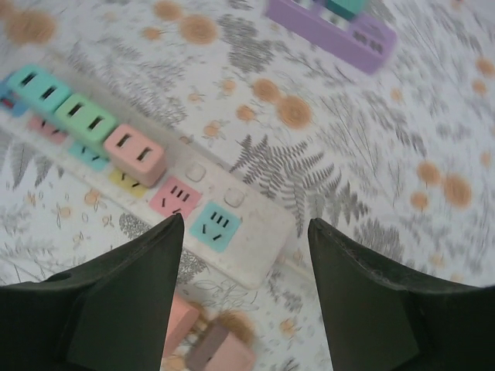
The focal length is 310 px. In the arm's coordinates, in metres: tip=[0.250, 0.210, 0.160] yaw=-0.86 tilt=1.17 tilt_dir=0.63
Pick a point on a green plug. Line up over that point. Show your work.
Green plug: pixel (86, 121)
Where the gripper would land: (220, 246)
Gap right in the image ~ -0.108 m
Gap up in the image ~ 0.083 m
Image right, in the arm's axes = (cos(yaw), sin(yaw)) = (cos(-0.86), sin(-0.86)) = (0.652, -0.758)
Image up, in the arm's axes = (-sin(yaw), cos(yaw)) = (0.758, 0.652)
Move = gap right * image right + gap up * image up = -0.108 * (0.652, -0.758) + 0.083 * (0.758, 0.652) = (-0.008, 0.136) m
Goal = tip + move = (0.250, 0.210) + (-0.008, 0.136) = (0.242, 0.346) m
Distance to move = sqrt((-0.008)**2 + 0.136**2) = 0.136 m
Already lined up (within 0.02 m)? 0.136 >= 0.02, so no
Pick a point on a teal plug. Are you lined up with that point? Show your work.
Teal plug: pixel (39, 86)
Where the gripper would land: (220, 246)
Gap right in the image ~ -0.144 m
Gap up in the image ~ 0.108 m
Image right, in the arm's axes = (cos(yaw), sin(yaw)) = (cos(-0.86), sin(-0.86)) = (0.652, -0.758)
Image up, in the arm's axes = (-sin(yaw), cos(yaw)) = (0.758, 0.652)
Move = gap right * image right + gap up * image up = -0.144 * (0.652, -0.758) + 0.108 * (0.758, 0.652) = (-0.012, 0.180) m
Goal = tip + move = (0.250, 0.210) + (-0.012, 0.180) = (0.238, 0.390) m
Distance to move = sqrt((-0.012)**2 + 0.180**2) = 0.180 m
Lined up (within 0.02 m)? 0.180 >= 0.02, so no
